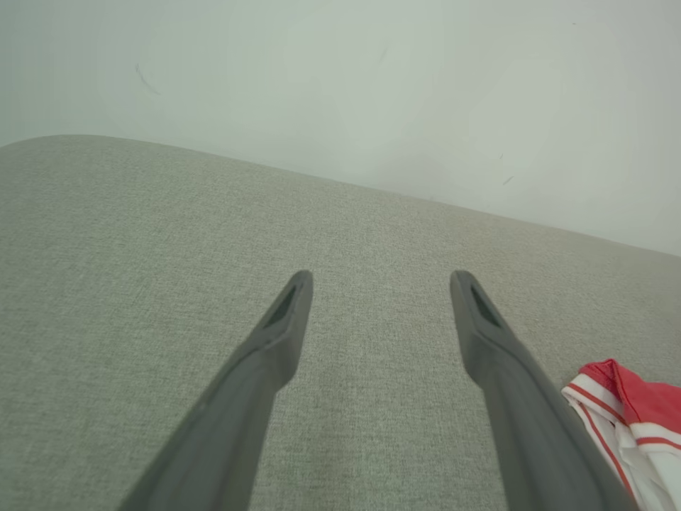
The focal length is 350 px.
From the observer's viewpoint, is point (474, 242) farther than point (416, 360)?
Yes

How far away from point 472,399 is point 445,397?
1.8 cm

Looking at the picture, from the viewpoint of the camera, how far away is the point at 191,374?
0.610 feet

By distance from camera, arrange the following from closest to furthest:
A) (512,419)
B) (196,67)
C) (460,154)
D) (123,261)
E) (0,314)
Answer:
1. (512,419)
2. (0,314)
3. (123,261)
4. (196,67)
5. (460,154)

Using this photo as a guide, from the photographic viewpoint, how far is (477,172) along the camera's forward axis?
1.814 ft

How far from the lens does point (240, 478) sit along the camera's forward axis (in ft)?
0.209

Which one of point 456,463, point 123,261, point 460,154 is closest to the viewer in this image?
point 456,463

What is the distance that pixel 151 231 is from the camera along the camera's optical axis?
10.46 inches

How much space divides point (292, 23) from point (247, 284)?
374mm

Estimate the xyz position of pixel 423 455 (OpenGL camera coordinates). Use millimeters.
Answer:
(41, -100, -171)

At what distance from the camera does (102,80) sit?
1.601ft

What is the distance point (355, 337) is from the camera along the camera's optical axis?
218 millimetres

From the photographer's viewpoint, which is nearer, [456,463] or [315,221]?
[456,463]

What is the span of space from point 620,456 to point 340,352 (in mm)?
178

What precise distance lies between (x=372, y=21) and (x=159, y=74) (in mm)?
296

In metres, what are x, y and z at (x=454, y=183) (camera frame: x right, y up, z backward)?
(0.191, 0.122, -0.565)

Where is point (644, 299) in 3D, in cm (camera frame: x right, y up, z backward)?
(31.8, -4.7, -32.8)

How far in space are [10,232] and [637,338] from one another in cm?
48.5

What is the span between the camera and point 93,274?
0.226 meters

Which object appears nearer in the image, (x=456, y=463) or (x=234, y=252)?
(x=456, y=463)

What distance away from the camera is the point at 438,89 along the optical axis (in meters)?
0.476

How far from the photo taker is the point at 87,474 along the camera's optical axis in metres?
0.147
